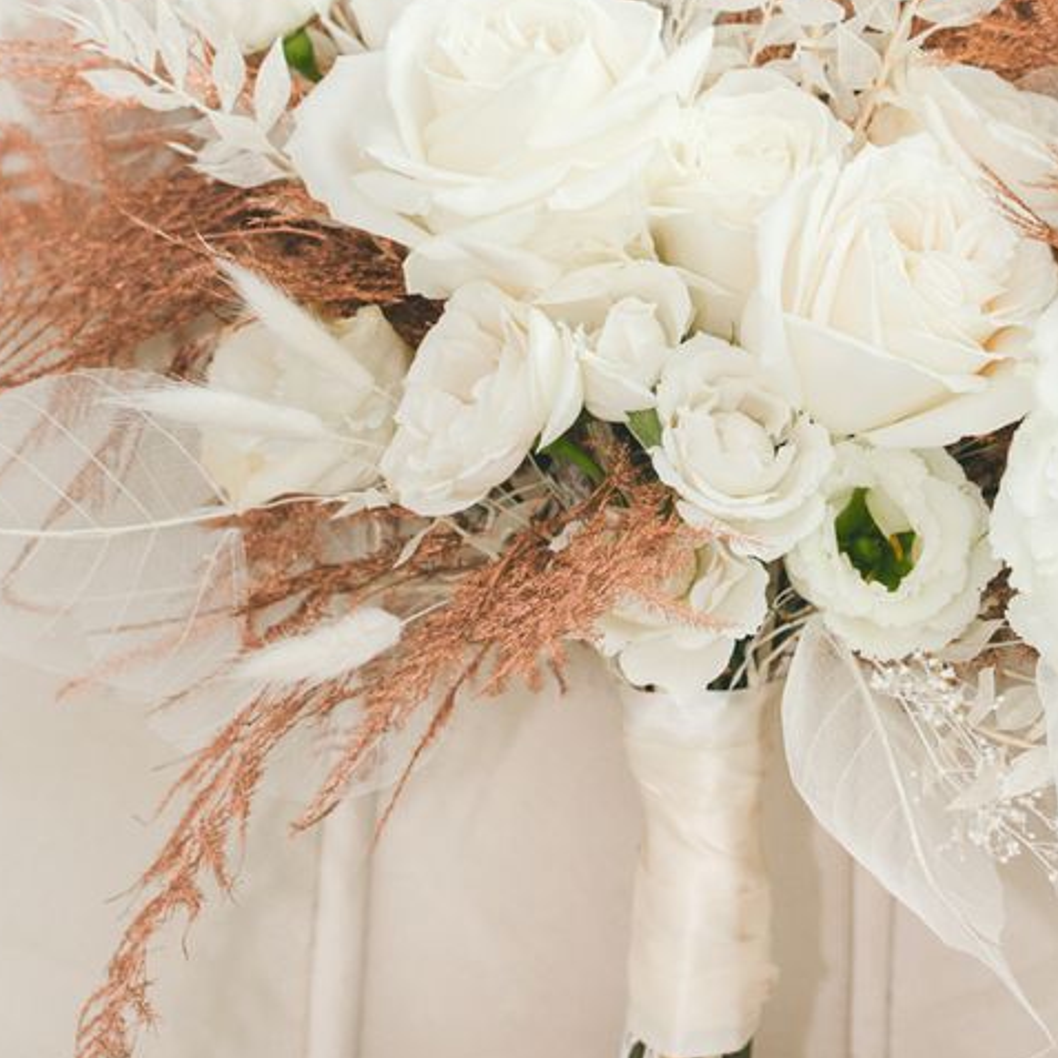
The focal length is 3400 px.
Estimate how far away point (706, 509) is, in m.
0.631
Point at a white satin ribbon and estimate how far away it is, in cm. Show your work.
Pixel: (697, 872)
Edges: (697, 1054), (704, 690)
Apparent span = sqrt((704 - 697)^2 + (1054 - 690)^2) = 364 px
Actual span ≈ 7.6 cm
Distance from the camera = focal length * actual span / apparent span = 3400 * 7.6 / 364 = 71.0 cm
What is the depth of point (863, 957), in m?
0.798
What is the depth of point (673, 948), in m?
0.714
